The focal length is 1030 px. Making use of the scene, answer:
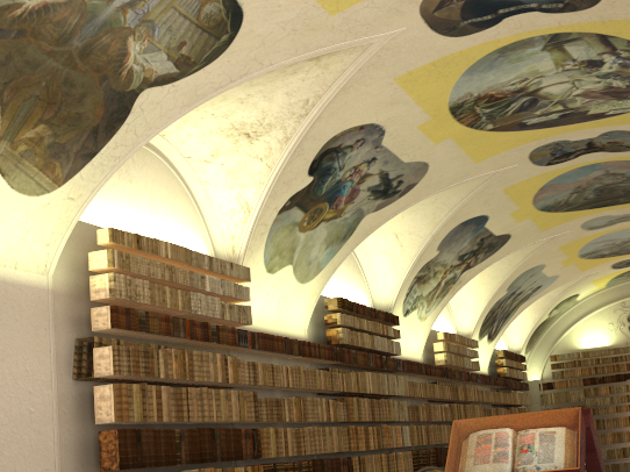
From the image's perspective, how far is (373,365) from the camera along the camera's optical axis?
21.4 metres

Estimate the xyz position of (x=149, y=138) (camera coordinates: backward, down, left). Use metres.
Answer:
(-13.17, -1.20, 2.05)

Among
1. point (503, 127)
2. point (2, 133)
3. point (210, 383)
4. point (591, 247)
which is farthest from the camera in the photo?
point (591, 247)

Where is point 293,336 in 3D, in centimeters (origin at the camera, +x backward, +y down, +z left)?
(-1917, 187, 39)

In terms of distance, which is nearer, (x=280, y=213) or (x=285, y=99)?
(x=285, y=99)

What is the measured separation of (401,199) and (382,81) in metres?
5.03

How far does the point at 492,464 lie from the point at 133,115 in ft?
20.4

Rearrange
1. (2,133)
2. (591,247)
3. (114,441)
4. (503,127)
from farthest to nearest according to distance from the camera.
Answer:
(591,247)
(503,127)
(114,441)
(2,133)

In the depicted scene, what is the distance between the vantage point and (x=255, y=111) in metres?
15.2

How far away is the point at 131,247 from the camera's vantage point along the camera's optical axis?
13.3 meters

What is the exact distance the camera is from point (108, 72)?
11835 millimetres

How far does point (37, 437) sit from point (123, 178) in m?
4.20

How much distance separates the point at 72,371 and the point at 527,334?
1082 inches

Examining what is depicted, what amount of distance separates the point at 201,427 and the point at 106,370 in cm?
330

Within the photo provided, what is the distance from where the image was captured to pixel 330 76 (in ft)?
48.4

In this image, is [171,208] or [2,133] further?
[171,208]

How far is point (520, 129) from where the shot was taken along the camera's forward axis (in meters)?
19.1

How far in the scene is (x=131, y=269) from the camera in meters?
13.2

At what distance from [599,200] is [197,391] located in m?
14.6

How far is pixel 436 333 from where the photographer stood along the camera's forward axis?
29041mm

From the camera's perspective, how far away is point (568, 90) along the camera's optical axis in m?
17.3

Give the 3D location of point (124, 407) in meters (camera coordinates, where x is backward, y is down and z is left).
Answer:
(-12.58, 2.07, 2.28)

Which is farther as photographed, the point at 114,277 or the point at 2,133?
the point at 114,277
